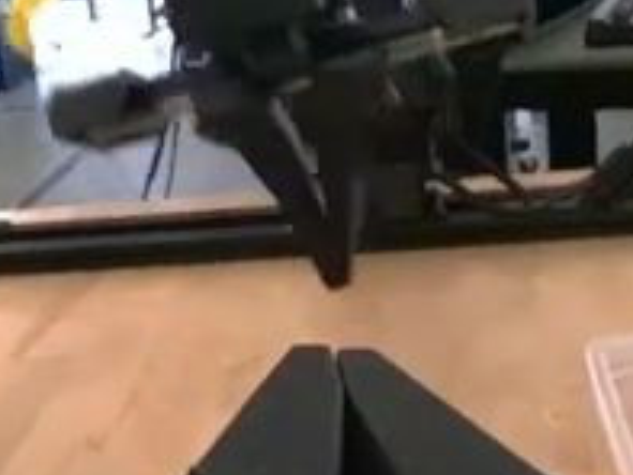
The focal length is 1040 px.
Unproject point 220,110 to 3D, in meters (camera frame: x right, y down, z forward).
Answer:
(-0.035, -0.046, 0.372)

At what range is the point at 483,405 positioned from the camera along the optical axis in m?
0.528

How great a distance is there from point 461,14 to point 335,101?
5.3 cm

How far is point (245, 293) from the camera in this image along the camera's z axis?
2.305 ft

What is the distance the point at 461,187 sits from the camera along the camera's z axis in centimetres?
78.8

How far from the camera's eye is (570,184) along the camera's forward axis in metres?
0.828

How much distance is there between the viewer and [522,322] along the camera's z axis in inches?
24.56

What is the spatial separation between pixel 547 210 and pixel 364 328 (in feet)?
0.649

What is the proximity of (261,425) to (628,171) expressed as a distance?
2.295 feet

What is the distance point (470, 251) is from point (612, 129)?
392 millimetres

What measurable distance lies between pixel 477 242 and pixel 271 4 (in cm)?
45.8

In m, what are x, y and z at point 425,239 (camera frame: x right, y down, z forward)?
(0.077, 0.001, 0.758)

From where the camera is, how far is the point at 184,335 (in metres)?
0.645

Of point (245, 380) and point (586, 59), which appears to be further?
point (586, 59)

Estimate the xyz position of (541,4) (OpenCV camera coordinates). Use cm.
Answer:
(25.5, -26.7, 120.3)

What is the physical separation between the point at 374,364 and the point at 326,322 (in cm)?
54.4

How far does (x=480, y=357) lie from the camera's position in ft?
1.904

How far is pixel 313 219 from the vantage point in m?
0.384

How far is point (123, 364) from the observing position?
61.5 centimetres
